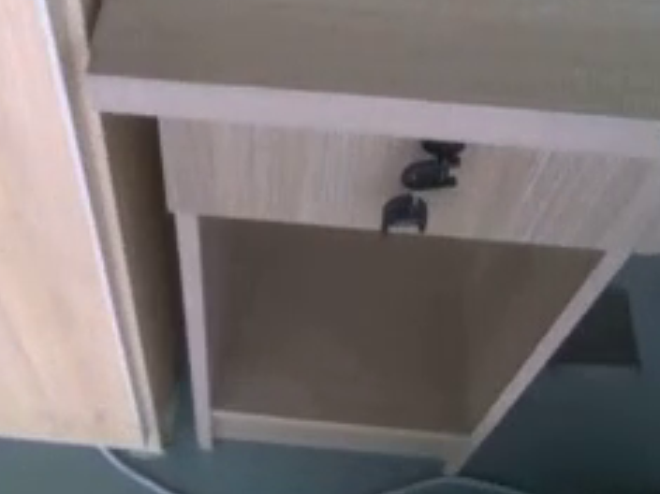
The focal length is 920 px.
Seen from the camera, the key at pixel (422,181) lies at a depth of 0.472 meters.
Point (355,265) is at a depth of 1.045 meters.
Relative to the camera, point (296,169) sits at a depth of 0.494 meters.
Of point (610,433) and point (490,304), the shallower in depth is point (490,304).
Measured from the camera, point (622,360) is 1.157 meters away.
